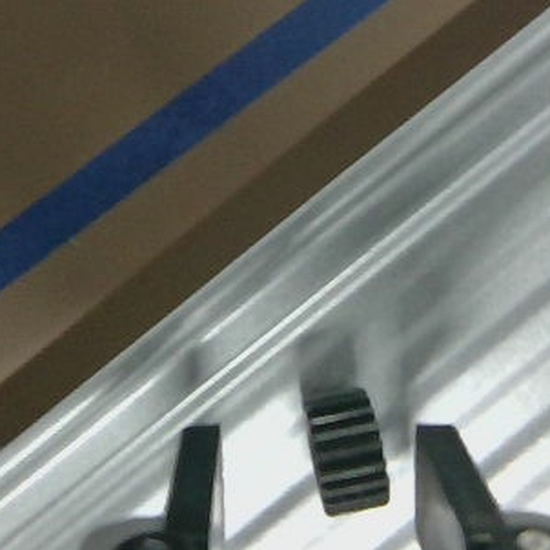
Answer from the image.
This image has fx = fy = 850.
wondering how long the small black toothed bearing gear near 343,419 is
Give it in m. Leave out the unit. 0.021
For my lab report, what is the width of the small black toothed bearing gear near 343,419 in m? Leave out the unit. 0.013
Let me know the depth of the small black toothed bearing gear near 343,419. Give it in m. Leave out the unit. 0.154
